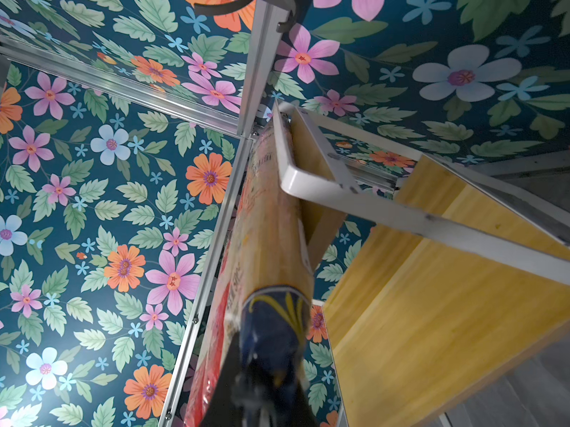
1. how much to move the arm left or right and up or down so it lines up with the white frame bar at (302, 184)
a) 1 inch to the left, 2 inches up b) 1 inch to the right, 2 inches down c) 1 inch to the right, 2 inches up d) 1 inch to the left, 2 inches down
c)
